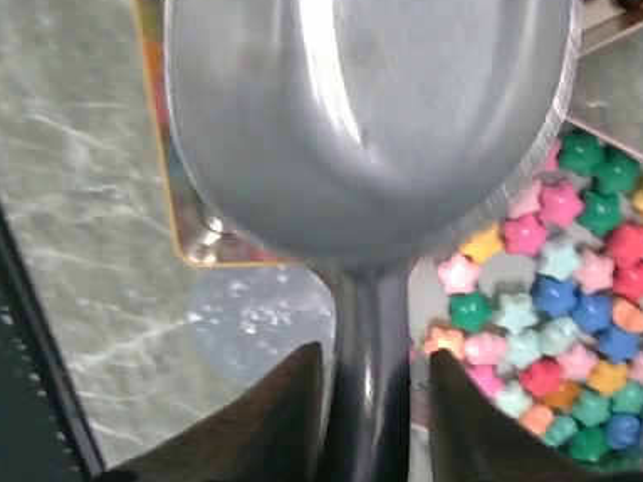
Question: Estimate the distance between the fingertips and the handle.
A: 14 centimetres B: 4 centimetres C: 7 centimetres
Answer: B

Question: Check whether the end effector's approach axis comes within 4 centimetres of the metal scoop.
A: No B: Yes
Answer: A

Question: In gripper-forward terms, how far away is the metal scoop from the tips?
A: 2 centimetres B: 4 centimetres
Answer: B

